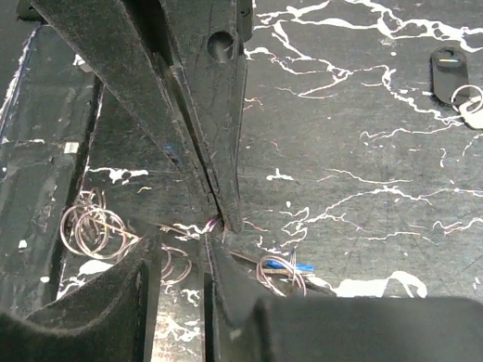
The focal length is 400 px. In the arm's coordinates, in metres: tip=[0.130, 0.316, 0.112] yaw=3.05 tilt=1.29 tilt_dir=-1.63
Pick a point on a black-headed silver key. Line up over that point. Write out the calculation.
Black-headed silver key: pixel (480, 111)
Where the gripper would land: (203, 288)
Gap right in the picture ≈ 0.182 m
Gap up in the picture ≈ 0.105 m
Picture right, in the arm's axes = (cos(yaw), sin(yaw)) = (cos(3.05), sin(3.05)) = (-0.996, 0.091)
Picture up, in the arm's axes = (-sin(yaw), cos(yaw)) = (-0.091, -0.996)
Move = gap right × picture right + gap up × picture up = 0.182 × (-0.996, 0.091) + 0.105 × (-0.091, -0.996) = (-0.191, -0.088) m
Target = tip + move = (0.130, 0.316) + (-0.191, -0.088) = (-0.061, 0.228) m
Distance to move = √((-0.191)² + (-0.088)²) = 0.210 m
Already lined up (within 0.02 m)? 0.210 ≥ 0.02, so no
